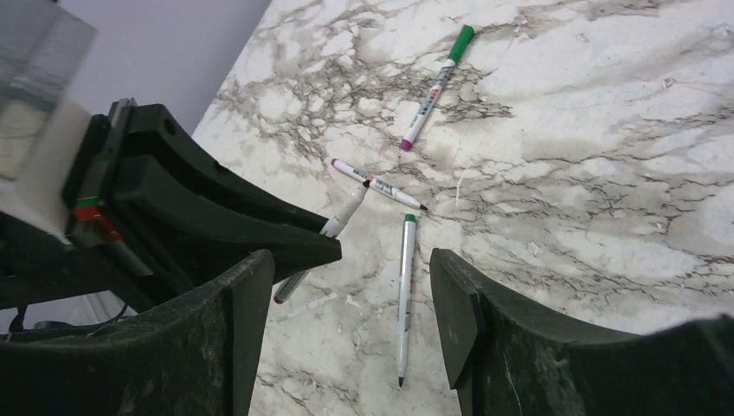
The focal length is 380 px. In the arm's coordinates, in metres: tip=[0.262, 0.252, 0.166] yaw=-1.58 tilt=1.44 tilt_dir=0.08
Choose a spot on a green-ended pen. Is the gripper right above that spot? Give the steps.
Green-ended pen: pixel (467, 32)
Going straight down, the gripper lands at: (480, 329)
Error right in the picture ≈ 0.039 m (measured in the arm's xy plane; from this camera angle, the point appears left of the landing spot)
Error up in the picture ≈ 0.274 m
Picture right, in the arm's axes = (cos(yaw), sin(yaw)) = (cos(-1.58), sin(-1.58)) = (-0.009, -1.000)
Picture up, in the arm's axes = (-sin(yaw), cos(yaw)) = (1.000, -0.009)
Move = error right × picture right + error up × picture up = 0.039 × (-0.009, -1.000) + 0.274 × (1.000, -0.009) = (0.274, -0.041) m
Goal = tip + move = (0.262, 0.252) + (0.274, -0.041) = (0.536, 0.211) m
Distance to move = √(0.274² + (-0.041)²) = 0.277 m
Lined up (within 0.02 m)? 0.277 ≥ 0.02, so no
